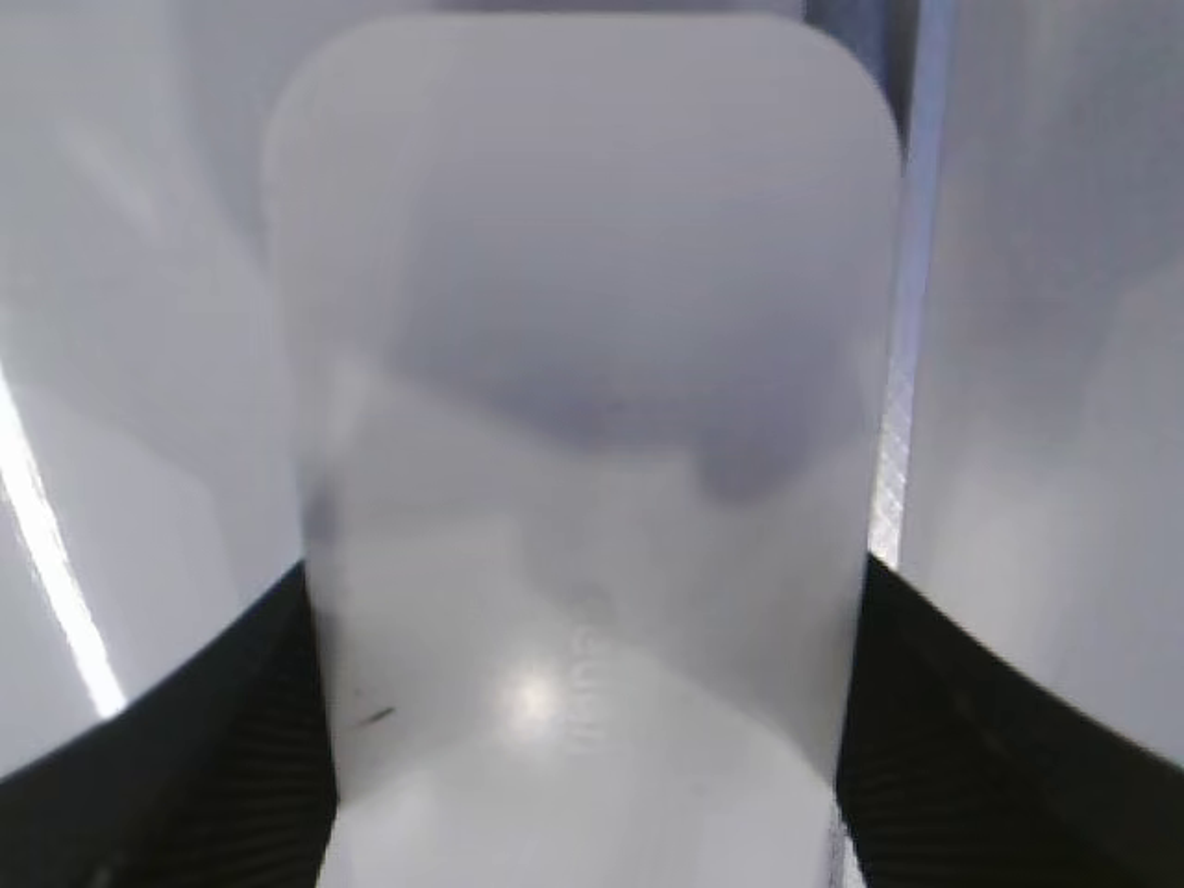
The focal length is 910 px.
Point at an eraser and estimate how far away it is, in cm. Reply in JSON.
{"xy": [583, 409], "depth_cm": 9.1}
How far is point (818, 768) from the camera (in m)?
0.108
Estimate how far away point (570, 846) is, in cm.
10.9
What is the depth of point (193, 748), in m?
0.074
